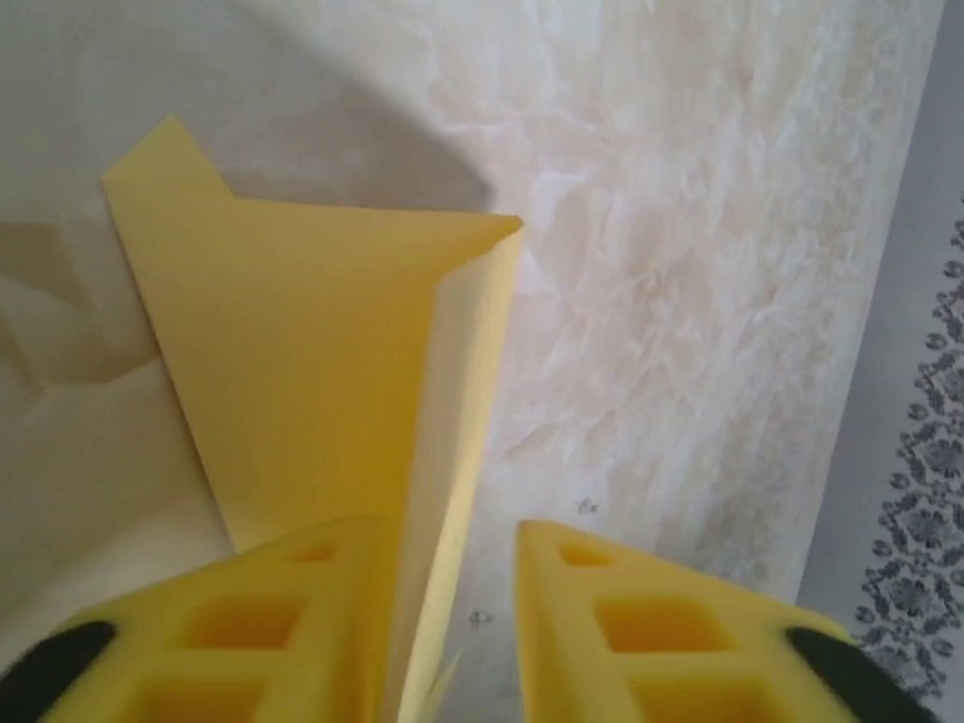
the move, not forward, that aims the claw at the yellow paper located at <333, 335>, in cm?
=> 1.8 cm to the left, 1.9 cm up
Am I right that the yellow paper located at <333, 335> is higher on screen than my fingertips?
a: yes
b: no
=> a
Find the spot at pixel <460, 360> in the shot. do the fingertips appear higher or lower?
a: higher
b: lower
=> b
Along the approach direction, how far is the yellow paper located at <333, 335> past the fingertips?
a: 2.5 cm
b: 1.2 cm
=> a
